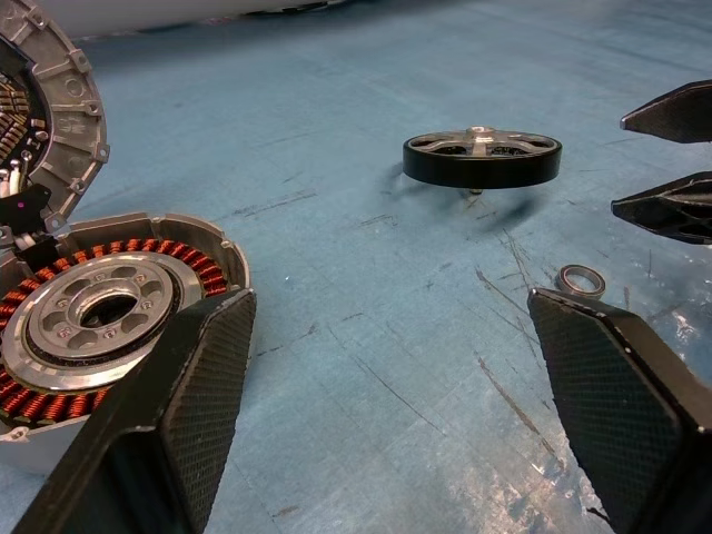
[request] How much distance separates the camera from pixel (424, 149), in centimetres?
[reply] roughly 23.6 centimetres
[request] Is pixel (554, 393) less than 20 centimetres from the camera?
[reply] yes
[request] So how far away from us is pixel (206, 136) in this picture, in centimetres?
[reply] roughly 31.2 centimetres
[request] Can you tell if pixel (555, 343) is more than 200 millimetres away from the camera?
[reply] no
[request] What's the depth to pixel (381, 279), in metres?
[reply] roughly 0.196 metres
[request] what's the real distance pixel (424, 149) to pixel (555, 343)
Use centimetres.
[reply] roughly 16.4 centimetres
